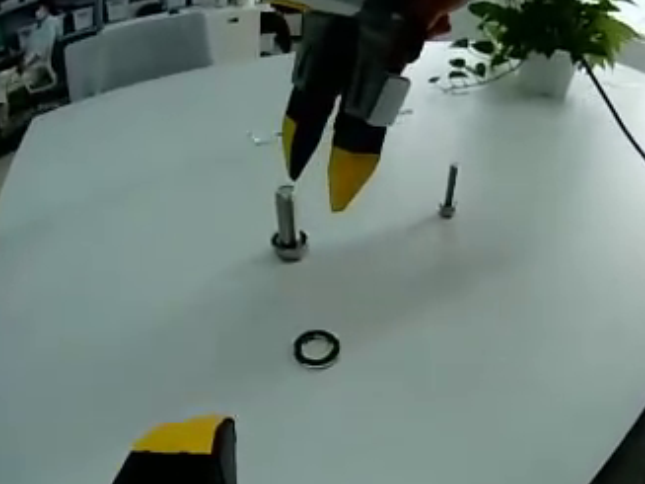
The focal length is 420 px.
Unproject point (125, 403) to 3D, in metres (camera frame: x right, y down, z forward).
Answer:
(-0.149, 0.112, 0.263)

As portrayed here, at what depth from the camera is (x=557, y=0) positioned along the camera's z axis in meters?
0.728

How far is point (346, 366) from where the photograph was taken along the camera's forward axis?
0.935 ft

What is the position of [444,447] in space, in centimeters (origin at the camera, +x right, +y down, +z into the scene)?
(6.9, 12.7, 22.8)

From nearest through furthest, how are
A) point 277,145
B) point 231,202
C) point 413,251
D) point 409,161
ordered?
point 413,251
point 231,202
point 409,161
point 277,145

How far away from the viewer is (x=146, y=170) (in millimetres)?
558

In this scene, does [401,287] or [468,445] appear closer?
[468,445]

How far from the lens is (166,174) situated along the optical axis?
0.543 meters

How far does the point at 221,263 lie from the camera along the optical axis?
385 mm

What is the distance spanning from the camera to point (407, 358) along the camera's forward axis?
28.7 cm

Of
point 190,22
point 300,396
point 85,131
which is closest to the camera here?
point 300,396

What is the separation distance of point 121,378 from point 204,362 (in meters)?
0.070

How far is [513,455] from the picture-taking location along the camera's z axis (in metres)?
0.215

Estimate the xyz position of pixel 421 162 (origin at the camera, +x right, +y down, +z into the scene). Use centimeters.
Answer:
(13.0, -10.6, 54.3)

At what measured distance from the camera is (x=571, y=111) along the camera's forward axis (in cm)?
77.6

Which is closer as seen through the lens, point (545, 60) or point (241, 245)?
point (241, 245)

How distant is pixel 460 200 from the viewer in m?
0.462

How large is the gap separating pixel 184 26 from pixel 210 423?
4.108 feet

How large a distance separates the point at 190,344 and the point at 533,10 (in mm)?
927

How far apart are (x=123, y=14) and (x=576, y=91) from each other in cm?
473.3

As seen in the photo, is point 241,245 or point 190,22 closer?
point 241,245

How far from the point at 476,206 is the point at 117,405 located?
0.407 m

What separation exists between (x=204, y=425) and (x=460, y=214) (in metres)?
0.389
